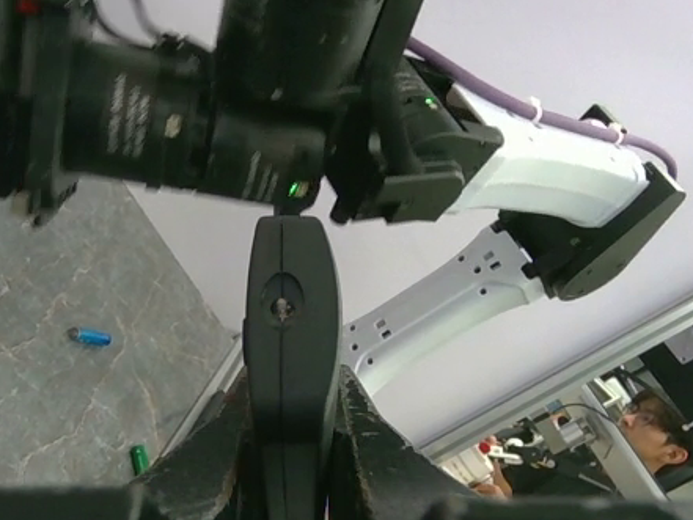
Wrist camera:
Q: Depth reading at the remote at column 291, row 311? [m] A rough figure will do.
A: 0.09
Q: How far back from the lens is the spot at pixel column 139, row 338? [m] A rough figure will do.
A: 0.59
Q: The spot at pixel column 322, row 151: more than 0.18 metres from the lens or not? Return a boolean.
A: true
